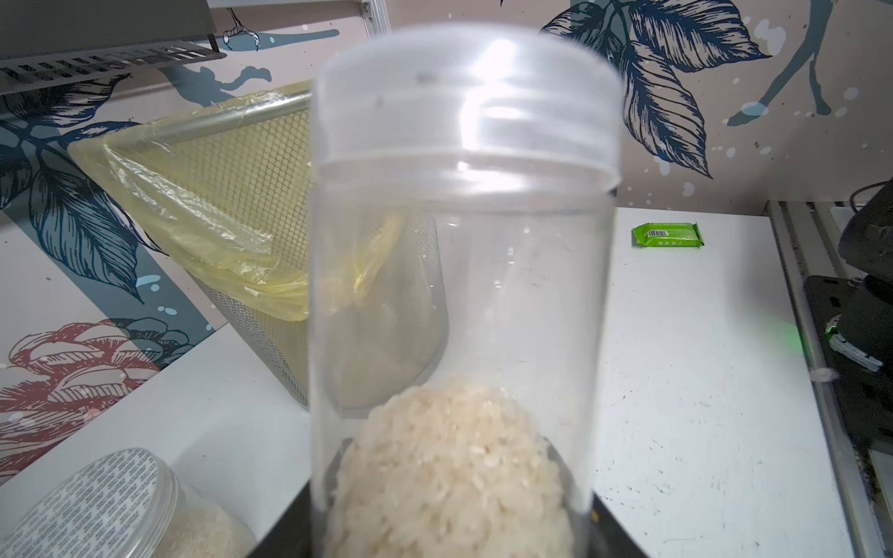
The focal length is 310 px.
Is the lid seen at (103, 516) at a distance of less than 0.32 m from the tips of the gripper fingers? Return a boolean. True
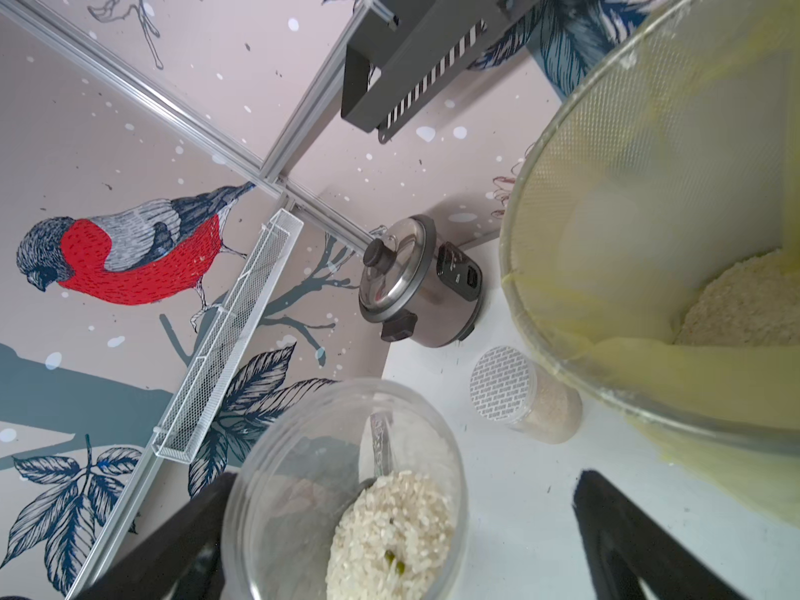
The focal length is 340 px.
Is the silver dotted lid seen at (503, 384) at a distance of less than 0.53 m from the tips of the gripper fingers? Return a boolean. True
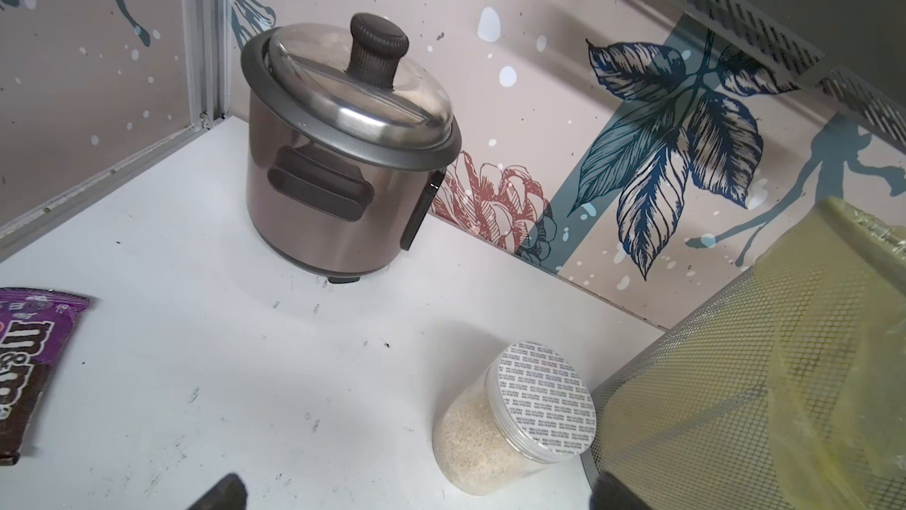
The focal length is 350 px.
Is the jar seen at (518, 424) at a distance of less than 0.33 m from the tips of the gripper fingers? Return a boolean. True
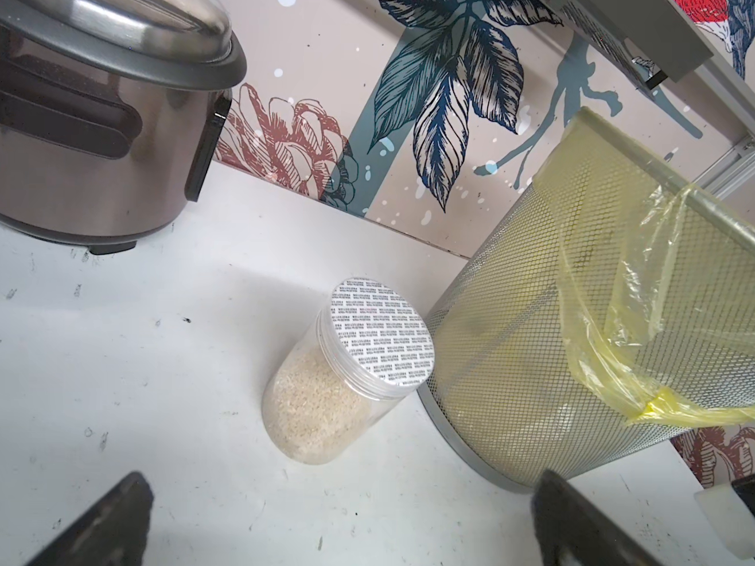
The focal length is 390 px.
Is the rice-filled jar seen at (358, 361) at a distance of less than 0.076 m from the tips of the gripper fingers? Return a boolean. False
